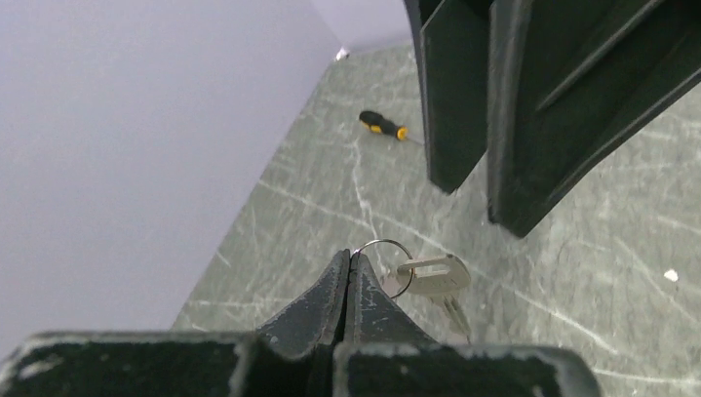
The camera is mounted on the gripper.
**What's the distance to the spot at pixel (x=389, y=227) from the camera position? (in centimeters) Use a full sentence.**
Relative to the camera, the spot at pixel (x=389, y=227) sits at a depth of 54.0 centimeters.

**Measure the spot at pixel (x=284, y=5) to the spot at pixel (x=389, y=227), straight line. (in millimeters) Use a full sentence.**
Taking depth into account, the spot at pixel (x=284, y=5) and the spot at pixel (x=389, y=227) are 535 millimeters apart.

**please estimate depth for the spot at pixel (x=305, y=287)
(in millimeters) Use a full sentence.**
Relative to the camera, the spot at pixel (x=305, y=287) sits at a depth of 558 millimeters.

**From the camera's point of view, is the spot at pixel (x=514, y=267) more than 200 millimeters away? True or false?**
True

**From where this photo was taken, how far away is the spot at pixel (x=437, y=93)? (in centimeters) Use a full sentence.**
The estimated depth of the spot at pixel (x=437, y=93) from the camera is 16.5 centimeters.

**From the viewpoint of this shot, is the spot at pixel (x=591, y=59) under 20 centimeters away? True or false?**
True

